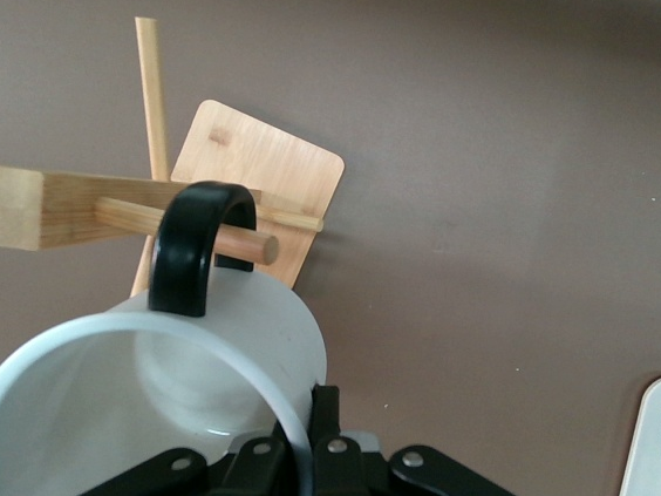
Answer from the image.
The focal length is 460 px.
### what depth is the point at (564, 253) at
Answer in centimetres.
46.4 cm

### Give me the difference in range between the point at (632, 495) and the point at (171, 471), the first being farther. Answer in centimetres.
37.5 cm

### Point to a black loop handle, then give the depth in centimetres. Not visible? Then just say 'null'.
(197, 248), 12.0 cm

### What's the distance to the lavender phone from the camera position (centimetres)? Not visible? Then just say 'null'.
null

